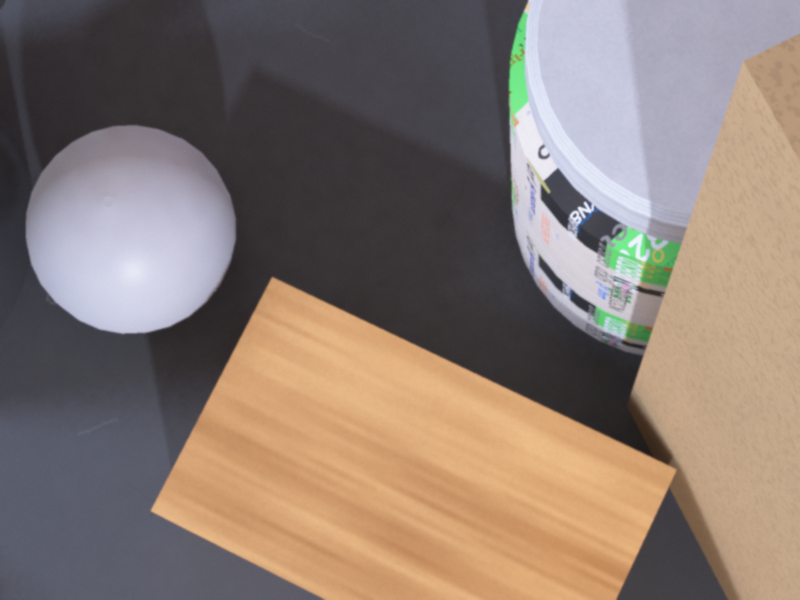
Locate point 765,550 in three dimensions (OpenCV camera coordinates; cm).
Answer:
(6.3, 4.3, 31.4)

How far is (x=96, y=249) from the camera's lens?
0.372 m

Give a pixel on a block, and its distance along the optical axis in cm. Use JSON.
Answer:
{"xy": [402, 471], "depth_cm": 36.7}

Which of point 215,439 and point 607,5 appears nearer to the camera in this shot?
point 607,5

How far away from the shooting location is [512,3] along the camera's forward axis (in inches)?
16.64

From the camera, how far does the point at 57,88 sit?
426 millimetres

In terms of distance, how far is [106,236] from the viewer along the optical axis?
0.371 meters

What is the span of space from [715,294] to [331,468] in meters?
0.133

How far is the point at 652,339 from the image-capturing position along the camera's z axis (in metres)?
0.324

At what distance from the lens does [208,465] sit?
370 mm

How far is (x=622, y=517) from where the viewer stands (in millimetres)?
362

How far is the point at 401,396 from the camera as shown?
37.0cm

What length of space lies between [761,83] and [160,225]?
0.206m

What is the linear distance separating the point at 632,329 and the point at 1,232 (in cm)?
13.8

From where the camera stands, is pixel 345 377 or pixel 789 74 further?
pixel 345 377

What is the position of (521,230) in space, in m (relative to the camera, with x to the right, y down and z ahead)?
(0.026, -0.015, 0.385)

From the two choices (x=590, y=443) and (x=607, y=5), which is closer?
(x=607, y=5)
